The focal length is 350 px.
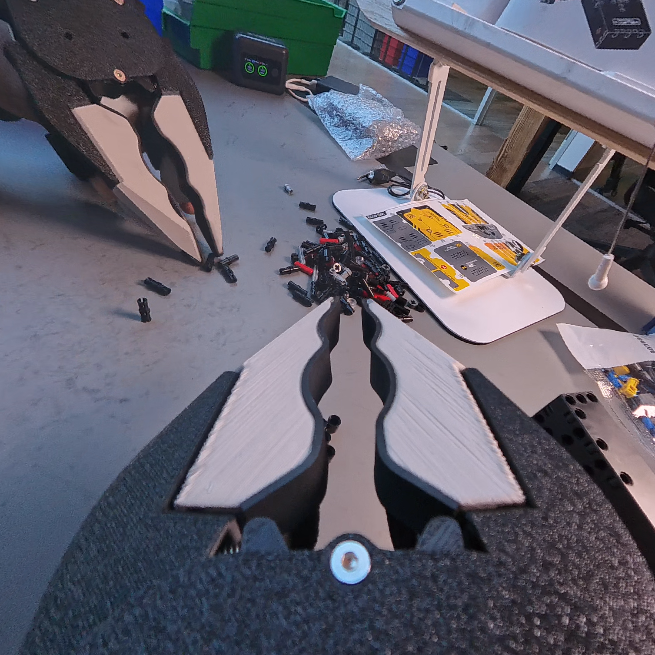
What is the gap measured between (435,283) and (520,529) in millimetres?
267

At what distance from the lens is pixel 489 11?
8.64 inches

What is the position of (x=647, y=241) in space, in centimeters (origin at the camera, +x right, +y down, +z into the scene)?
(239.2, -63.8, 243.0)

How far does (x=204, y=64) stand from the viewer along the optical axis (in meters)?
0.541

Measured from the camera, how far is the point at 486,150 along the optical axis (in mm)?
3085

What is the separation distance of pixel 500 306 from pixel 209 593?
0.313 meters

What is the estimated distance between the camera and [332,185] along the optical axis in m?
0.394

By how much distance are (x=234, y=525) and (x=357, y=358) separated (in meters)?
0.176

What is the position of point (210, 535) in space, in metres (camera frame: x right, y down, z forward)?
(-0.019, 0.035, 0.059)

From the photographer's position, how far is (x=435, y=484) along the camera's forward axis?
6.4 cm

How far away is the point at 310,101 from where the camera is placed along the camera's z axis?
51.3 centimetres

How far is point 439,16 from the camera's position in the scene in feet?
0.733

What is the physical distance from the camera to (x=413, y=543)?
16.0cm

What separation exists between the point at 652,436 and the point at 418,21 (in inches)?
12.96

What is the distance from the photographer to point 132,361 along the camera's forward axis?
0.198 meters

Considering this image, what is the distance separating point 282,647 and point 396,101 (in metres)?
4.162

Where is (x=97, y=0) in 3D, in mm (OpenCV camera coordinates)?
(-126, -181, 212)

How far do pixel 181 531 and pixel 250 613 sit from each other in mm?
20
